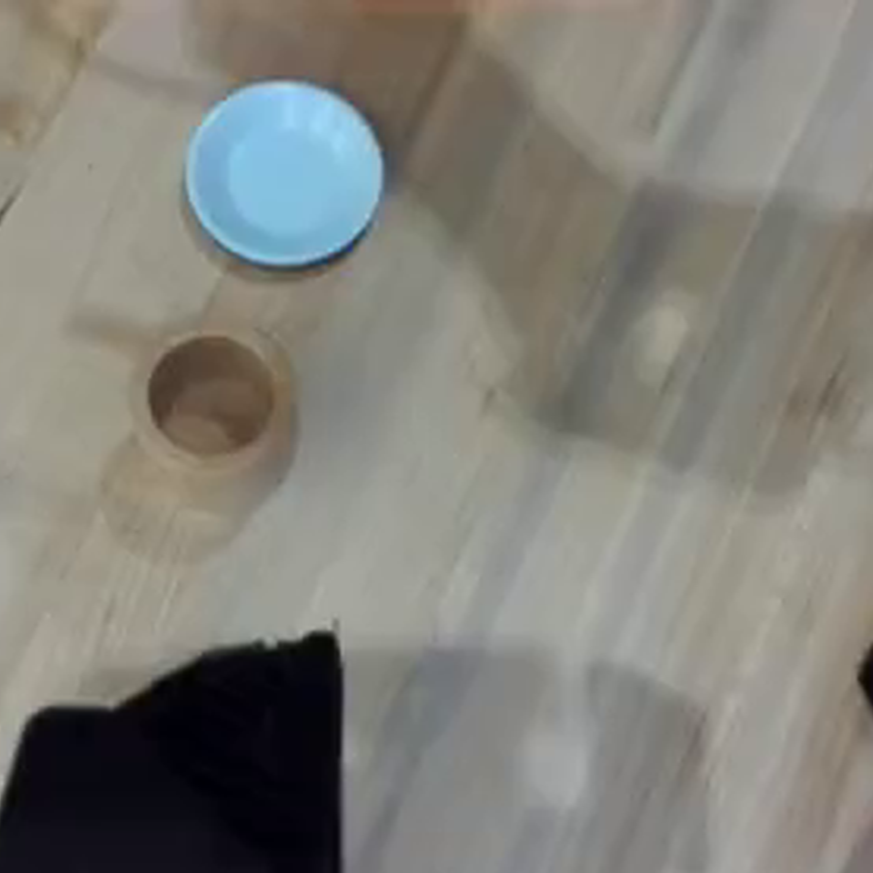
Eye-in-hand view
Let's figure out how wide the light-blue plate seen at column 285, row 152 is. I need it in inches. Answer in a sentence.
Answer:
The real width of the light-blue plate seen at column 285, row 152 is roughly 3.1 inches.
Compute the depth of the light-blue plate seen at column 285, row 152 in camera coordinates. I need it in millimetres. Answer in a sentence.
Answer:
Measured from the camera, the light-blue plate seen at column 285, row 152 is 469 millimetres away.
